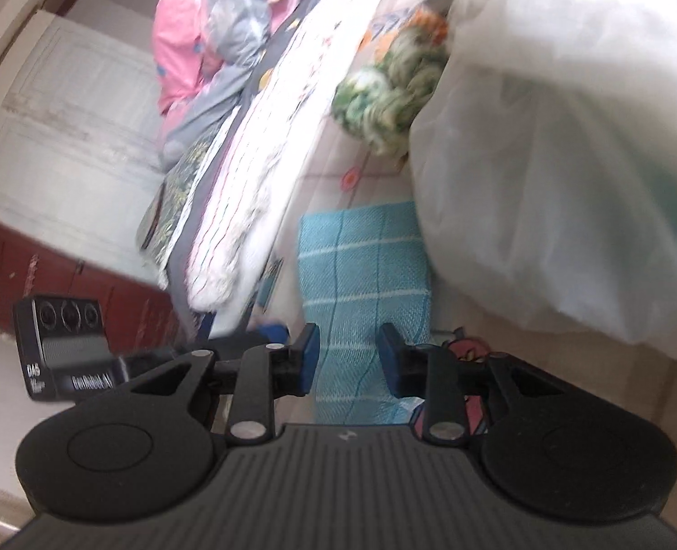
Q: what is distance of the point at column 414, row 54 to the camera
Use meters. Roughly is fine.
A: 0.19 m.
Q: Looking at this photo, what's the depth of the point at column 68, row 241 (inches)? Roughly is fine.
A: 90 in.
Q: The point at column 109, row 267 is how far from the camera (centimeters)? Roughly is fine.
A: 257 cm.
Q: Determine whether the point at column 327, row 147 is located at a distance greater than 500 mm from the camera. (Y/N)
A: N.
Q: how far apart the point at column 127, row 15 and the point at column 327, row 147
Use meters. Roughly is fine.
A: 3.67 m.
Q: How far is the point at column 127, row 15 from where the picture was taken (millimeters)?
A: 2117 mm.
